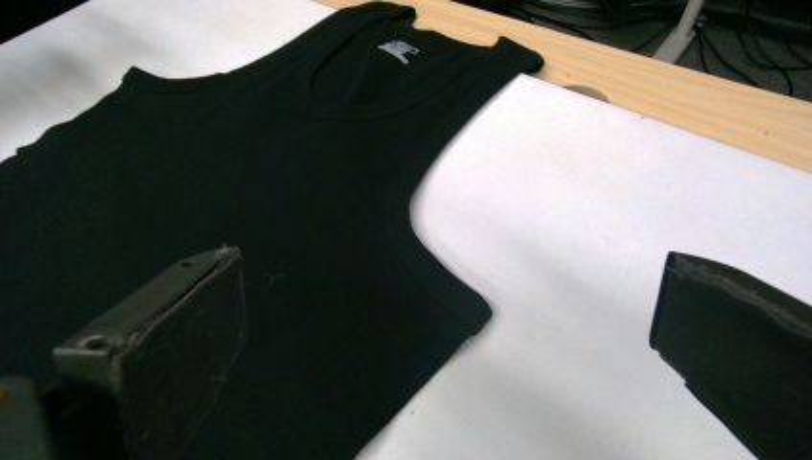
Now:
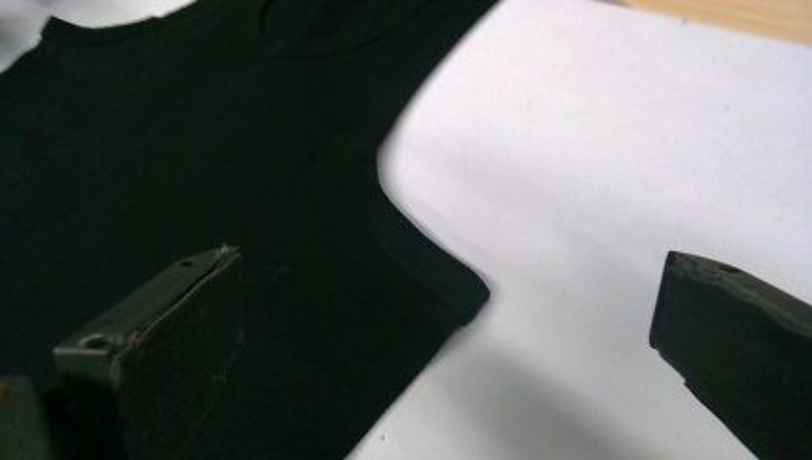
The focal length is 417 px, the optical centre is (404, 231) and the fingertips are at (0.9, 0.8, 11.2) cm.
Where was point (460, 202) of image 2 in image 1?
[471, 244]
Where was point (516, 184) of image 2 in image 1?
[514, 234]
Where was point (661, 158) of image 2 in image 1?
[620, 221]
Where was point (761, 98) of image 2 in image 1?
[691, 181]
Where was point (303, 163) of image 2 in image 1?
[350, 206]
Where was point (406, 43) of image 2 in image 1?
[431, 115]
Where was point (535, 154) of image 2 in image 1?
[528, 211]
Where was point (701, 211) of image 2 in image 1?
[647, 262]
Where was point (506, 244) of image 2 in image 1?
[506, 277]
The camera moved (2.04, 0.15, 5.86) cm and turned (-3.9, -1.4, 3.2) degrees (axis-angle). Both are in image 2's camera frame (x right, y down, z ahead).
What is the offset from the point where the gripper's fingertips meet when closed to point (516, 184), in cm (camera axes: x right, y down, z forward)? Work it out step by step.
Same point in image 1: (514, 234)
Lens distortion: small
Without the rotation = (514, 234) rotated by (3.9, 1.4, -3.2) degrees = (524, 199)
Parallax in y = 199 − 184 = 15 px
Pixels from centre = 199 − 231 = -32 px
Depth = (focal length × move down − pixels from centre × move ahead) / parallax = (417 × 0.15 − (-32) × 5.86) / 15 = (62.55 − (-187.52)) / 15 = 250.07 / 15 = 16.7 cm
Right of the camera = (x − centre x) × depth / focal length = (516 − 404) × 16.7 / 417 = 4.5 cm
Down from the camera = (y − centre y) × depth / focal length = (184 − 231) × 16.7 / 417 = -1.9 cm
From the fingertips = (right, down, depth) − fingertips = (4.5, -1.9, 16.7) − (0.9, 0.8, 11.2) = (3.6, -2.7, 5.5) cm
Between the fingers? no
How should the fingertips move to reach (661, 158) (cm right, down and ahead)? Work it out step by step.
Same point in image 1: (620, 221)
Lens distortion: small
Without the rotation = (620, 221) rotated by (3.9, 1.4, -3.2) degrees = (632, 180)
Parallax in x = 632 − 661 = -29 px
Pixels from centre = 632 − 404 = 228 px
Depth = (focal length × move right − pixels from centre × move ahead) / parallax = (417 × 2.04 − 228 × 5.86) / (-29) = (850.68 − 1336.08) / (-29) = -485.4 / (-29) = 16.7 cm
Right of the camera = (x − centre x) × depth / focal length = (661 − 404) × 16.7 / 417 = 10.3 cm
Down from the camera = (y − centre y) × depth / focal length = (158 − 231) × 16.7 / 417 = -2.9 cm
From the fingertips = (right, down, depth) − fingertips = (10.3, -2.9, 16.7) − (0.9, 0.8, 11.2) = (9.4, -3.7, 5.5) cm
Between the fingers? no
